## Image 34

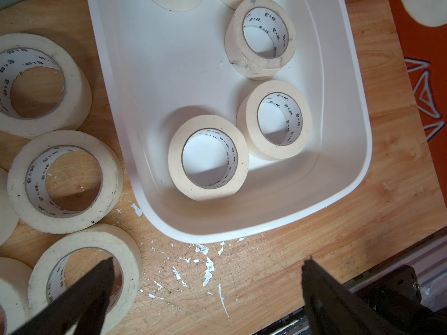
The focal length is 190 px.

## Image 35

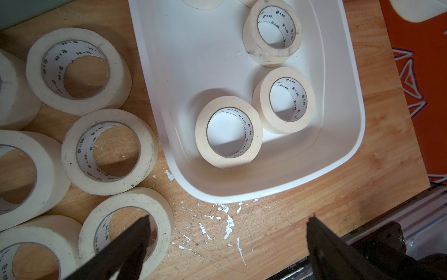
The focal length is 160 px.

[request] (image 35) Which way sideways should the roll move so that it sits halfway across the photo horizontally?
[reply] right
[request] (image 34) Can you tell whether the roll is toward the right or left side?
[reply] left
